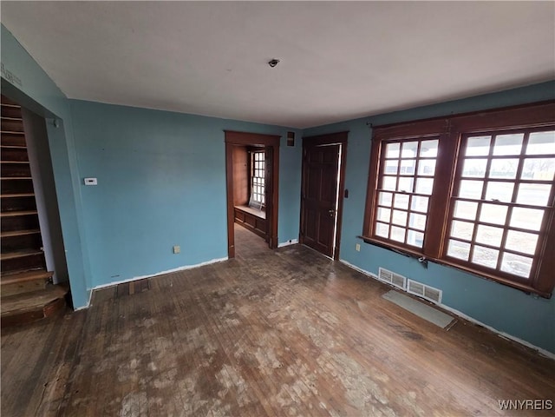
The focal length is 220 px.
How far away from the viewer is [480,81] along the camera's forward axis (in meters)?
1.92

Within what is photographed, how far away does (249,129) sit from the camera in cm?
383

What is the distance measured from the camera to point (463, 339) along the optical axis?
221cm

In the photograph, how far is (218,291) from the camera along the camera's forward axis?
3.00 m

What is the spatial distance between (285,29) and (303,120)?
2.49 metres

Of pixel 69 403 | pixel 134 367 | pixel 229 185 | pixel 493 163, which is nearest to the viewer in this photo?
pixel 69 403

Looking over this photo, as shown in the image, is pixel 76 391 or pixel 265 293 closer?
pixel 76 391

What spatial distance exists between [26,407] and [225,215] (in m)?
2.77

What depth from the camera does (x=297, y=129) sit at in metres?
4.45

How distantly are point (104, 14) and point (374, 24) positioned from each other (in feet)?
4.56

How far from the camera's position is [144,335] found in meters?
2.20

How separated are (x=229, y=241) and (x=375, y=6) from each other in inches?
139

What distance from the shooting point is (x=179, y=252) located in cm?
351

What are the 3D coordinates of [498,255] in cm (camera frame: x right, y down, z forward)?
(227, 49, 230)

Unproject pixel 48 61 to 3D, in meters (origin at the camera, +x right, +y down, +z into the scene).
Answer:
(-1.69, -1.09, 1.66)

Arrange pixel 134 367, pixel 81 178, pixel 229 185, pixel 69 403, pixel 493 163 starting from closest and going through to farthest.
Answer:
pixel 69 403, pixel 134 367, pixel 493 163, pixel 81 178, pixel 229 185

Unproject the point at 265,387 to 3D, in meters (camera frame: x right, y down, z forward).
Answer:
(-0.09, 1.36, 1.70)

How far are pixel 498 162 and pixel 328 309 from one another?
235 centimetres

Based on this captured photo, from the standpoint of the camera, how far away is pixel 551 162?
6.44ft

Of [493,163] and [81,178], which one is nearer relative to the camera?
[493,163]

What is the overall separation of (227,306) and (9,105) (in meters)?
3.24

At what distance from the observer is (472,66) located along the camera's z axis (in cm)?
165
